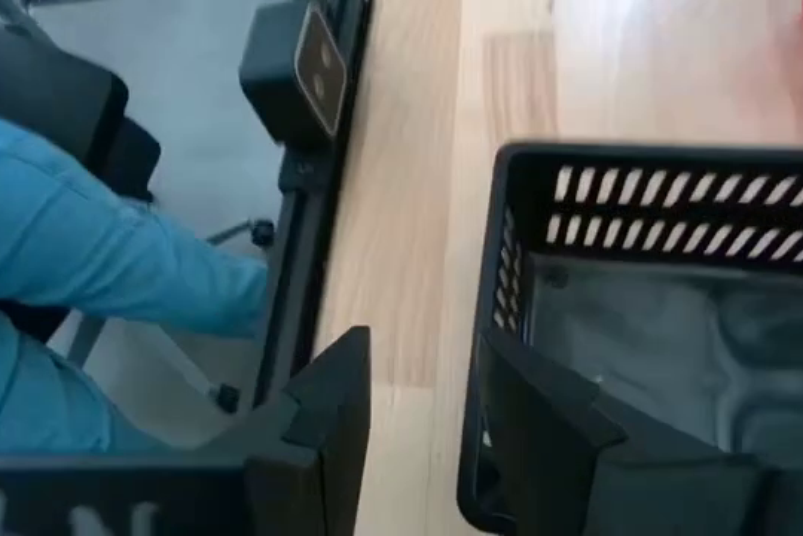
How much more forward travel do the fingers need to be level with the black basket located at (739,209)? 57 millimeters
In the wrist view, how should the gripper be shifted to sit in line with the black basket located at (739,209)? 105 millimeters right / 19 millimeters up
